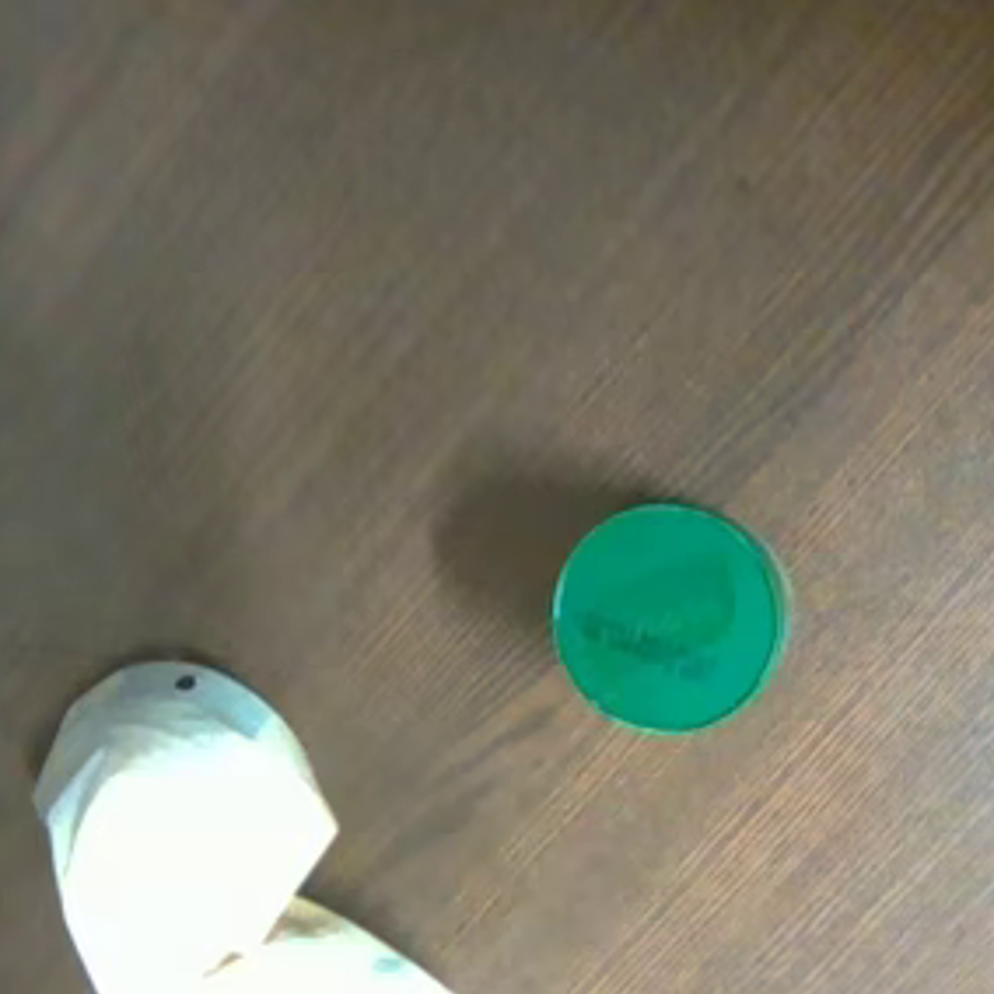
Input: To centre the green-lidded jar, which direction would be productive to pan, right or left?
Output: right
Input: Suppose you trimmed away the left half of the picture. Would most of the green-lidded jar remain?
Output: yes
